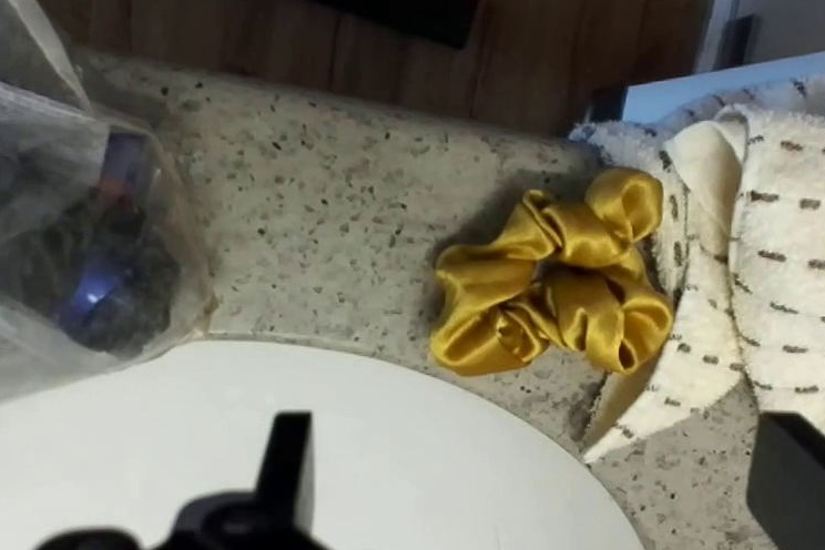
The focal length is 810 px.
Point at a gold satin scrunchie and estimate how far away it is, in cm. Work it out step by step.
Position in the image: (586, 304)
Edge pixels: (436, 273), (645, 270)
Span in pixels = √((645 − 436)² + (273 − 270)²) = 209 px
Actual span ≈ 8.4 cm
Distance from the camera = focal length × actual span ÷ span in pixels = 810 × 8.4 ÷ 209 = 32.6 cm
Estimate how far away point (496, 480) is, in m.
0.368
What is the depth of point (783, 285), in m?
0.310
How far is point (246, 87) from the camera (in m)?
0.303
